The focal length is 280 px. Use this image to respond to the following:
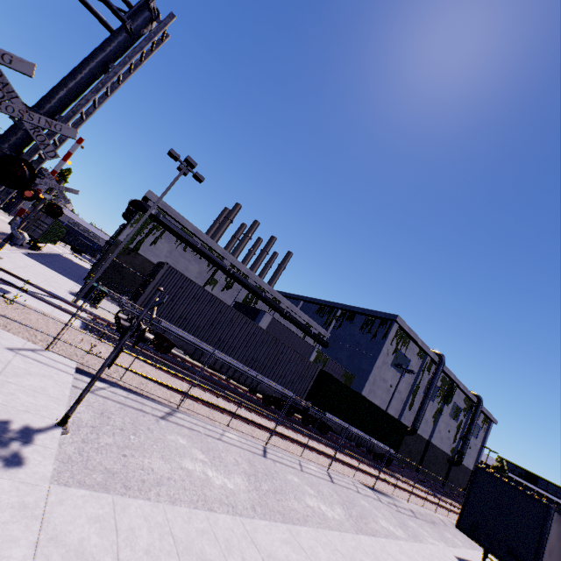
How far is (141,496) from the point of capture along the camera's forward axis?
5.05 meters

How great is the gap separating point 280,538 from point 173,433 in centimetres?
370

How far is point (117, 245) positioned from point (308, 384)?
2239 cm

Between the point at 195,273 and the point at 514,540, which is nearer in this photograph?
the point at 514,540

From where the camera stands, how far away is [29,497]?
3307 mm

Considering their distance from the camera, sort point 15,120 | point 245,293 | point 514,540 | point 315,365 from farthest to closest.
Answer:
point 245,293, point 315,365, point 514,540, point 15,120

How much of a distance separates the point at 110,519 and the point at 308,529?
15.8ft

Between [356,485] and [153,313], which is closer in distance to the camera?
[153,313]

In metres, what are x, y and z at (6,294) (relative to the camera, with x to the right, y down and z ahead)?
(-9.40, 0.50, 9.62)

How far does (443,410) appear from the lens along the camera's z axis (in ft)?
146

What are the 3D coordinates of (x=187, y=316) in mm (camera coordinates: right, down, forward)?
(-4818, 1832, 14477)

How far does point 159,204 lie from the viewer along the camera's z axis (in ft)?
94.5

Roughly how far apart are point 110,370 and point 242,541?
18.9 feet

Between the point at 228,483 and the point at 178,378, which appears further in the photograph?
the point at 178,378

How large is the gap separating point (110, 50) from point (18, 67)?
2.72 meters

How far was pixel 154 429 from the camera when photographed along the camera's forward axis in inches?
284

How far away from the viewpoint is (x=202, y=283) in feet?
108

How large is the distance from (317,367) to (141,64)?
18.0 meters

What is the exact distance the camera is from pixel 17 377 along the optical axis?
5.45 metres

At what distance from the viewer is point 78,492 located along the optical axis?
3762mm

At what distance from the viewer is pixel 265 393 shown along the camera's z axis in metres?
17.2

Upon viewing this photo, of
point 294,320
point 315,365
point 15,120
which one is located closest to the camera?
point 15,120

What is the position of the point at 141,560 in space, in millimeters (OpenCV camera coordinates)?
(-1669, 3364, 3369)
